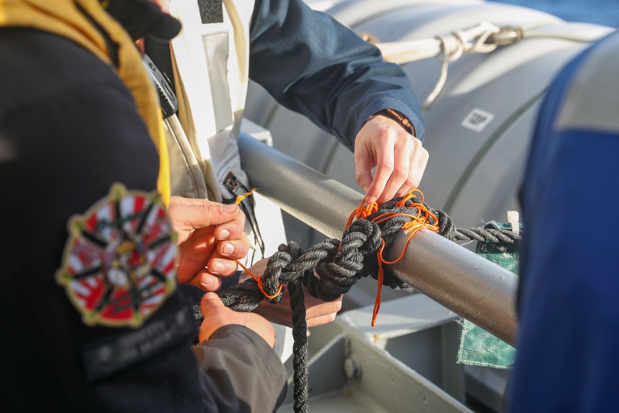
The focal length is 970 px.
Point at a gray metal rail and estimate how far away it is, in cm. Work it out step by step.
Location: (422, 253)
Edge pixels: (239, 147), (516, 322)
Apparent size = sqrt((516 - 239)^2 + (322 - 147)^2) = 328 px
Actual size: about 36.2 cm
Depth = focal length * actual size / apparent size = 970 * 36.2 / 328 = 107.1 cm
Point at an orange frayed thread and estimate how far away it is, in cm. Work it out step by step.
Location: (408, 229)
Edge pixels: (372, 326), (413, 189)
Apparent size = sqrt((413 - 372)^2 + (326 - 189)^2) = 143 px
Actual size: about 16.7 cm
Depth = focal length * actual size / apparent size = 970 * 16.7 / 143 = 113.3 cm
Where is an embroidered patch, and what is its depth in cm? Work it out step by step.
Location: (120, 259)
Edge pixels: (103, 324), (137, 191)
Apparent size = sqrt((137 - 103)^2 + (324 - 191)^2) = 137 px
Actual size: about 11.5 cm
Depth = focal length * actual size / apparent size = 970 * 11.5 / 137 = 81.4 cm
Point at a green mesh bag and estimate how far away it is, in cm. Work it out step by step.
Location: (476, 335)
Edge pixels: (482, 365), (502, 223)
Apparent size = sqrt((502 - 482)^2 + (365 - 223)^2) = 143 px
Actual size: about 18.4 cm
Depth = focal length * actual size / apparent size = 970 * 18.4 / 143 = 124.8 cm
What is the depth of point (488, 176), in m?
1.81
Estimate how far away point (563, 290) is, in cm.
72.8
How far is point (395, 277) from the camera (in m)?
1.12
